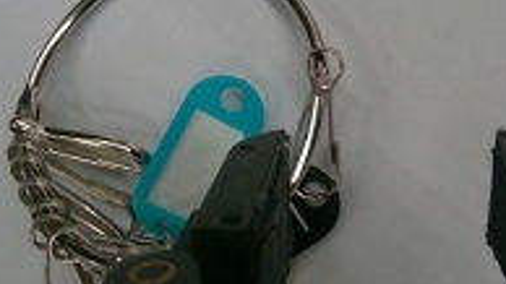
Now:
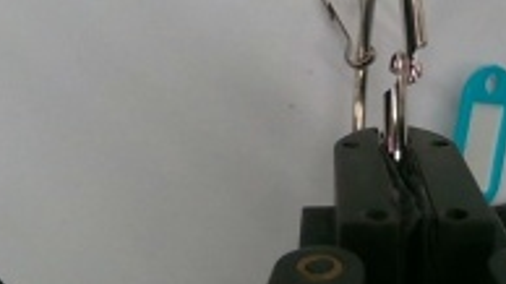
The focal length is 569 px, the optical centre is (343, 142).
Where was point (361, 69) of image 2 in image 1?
moved
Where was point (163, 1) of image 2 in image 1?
out of view
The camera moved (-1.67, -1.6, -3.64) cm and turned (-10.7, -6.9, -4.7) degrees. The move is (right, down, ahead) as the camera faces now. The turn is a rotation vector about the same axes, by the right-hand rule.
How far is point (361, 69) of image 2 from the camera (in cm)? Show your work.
Same point in image 1: it moved, so can't triangulate
Depth by eye ≈ 19.1 cm
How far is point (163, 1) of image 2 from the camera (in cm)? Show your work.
Same point in image 1: out of view, so can't triangulate
Depth by eye ≈ 20.6 cm
